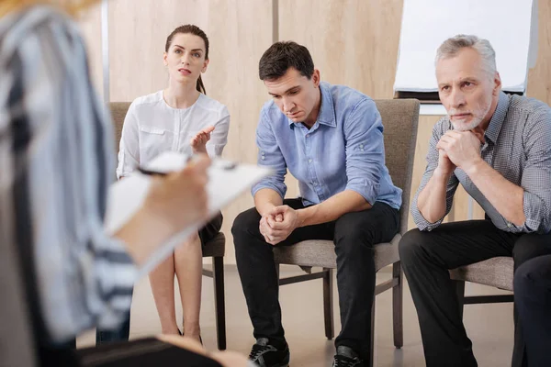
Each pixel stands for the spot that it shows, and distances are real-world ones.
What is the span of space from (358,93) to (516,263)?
0.87 metres

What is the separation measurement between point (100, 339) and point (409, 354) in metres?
1.09

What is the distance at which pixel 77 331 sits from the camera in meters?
0.59

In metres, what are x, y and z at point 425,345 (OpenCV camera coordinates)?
(0.45, 0.48, 1.92)

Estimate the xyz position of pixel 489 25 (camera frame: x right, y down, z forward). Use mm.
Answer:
(1029, -760, 3076)

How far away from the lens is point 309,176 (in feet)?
7.70

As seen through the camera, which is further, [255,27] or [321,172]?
[255,27]

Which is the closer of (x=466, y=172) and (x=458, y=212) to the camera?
(x=466, y=172)

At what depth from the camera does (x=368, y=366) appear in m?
2.03

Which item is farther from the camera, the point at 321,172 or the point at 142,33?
the point at 142,33

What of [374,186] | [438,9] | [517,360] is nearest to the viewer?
[517,360]

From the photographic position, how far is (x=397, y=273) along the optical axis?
7.65 ft

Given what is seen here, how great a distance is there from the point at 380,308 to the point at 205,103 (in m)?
1.22

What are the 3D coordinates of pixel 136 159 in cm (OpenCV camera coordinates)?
(-54, -10, 251)

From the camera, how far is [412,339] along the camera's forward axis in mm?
2480

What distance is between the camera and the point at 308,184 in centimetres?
238

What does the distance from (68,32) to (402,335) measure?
2106 millimetres

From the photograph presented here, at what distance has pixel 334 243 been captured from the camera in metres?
2.08

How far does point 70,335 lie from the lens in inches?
23.0

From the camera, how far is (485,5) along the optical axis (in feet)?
10.1

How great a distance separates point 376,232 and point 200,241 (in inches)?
24.4

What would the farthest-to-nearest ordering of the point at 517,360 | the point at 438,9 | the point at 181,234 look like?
1. the point at 438,9
2. the point at 517,360
3. the point at 181,234

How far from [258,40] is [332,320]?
5.71ft
